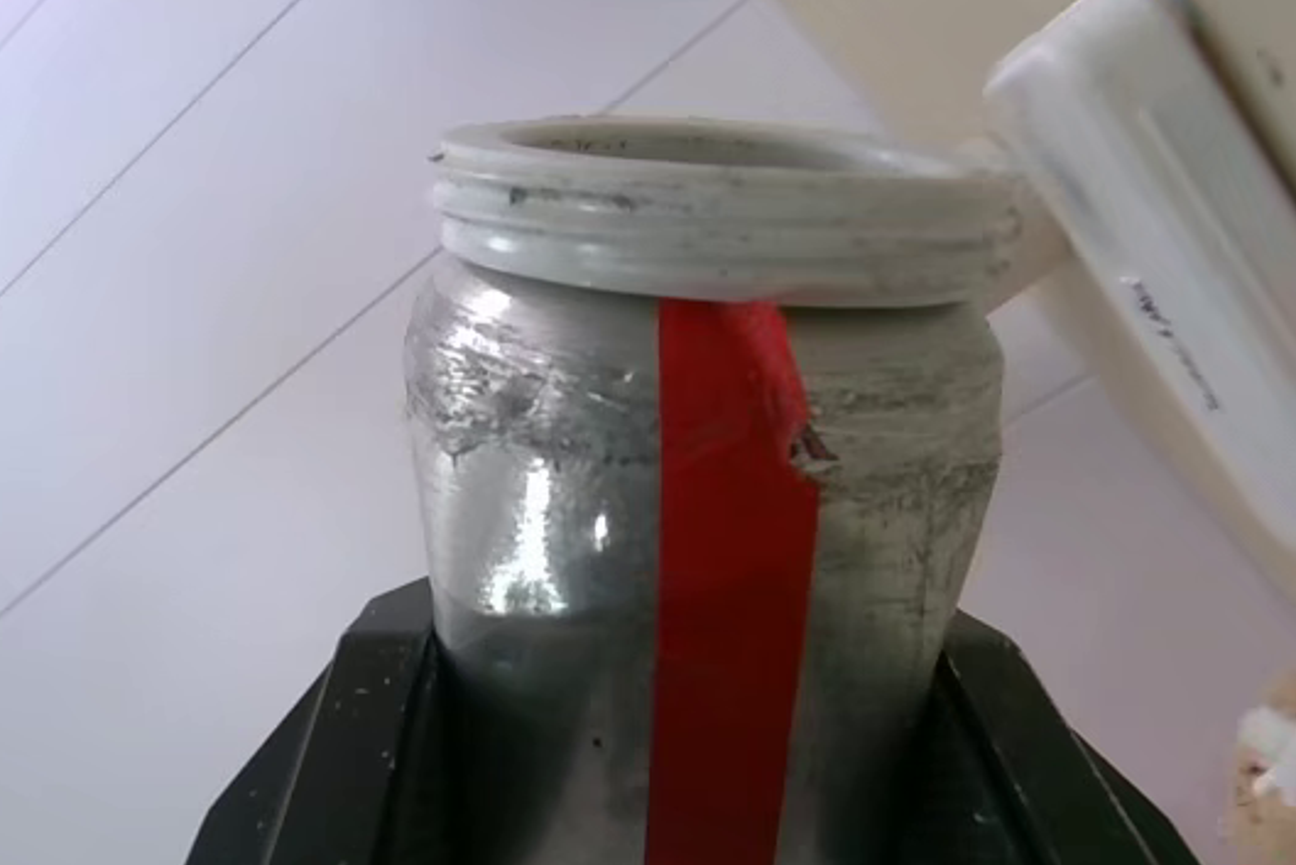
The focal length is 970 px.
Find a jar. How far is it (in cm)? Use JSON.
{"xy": [689, 679], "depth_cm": 6.6}
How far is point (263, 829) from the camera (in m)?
0.06
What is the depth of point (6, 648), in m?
0.77
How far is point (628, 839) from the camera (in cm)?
7.2
